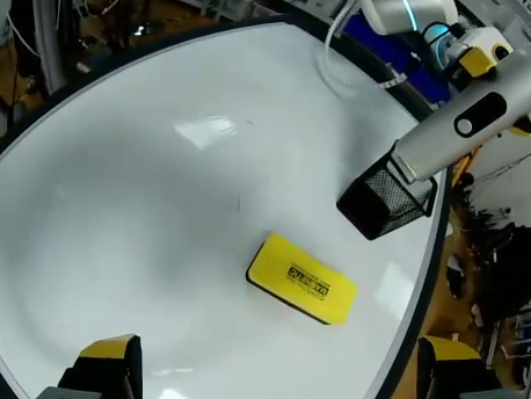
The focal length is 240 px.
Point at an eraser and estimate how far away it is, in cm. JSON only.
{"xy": [302, 278], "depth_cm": 22.4}
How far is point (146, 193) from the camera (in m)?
0.226
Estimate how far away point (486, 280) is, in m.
1.793
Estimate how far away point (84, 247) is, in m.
0.183
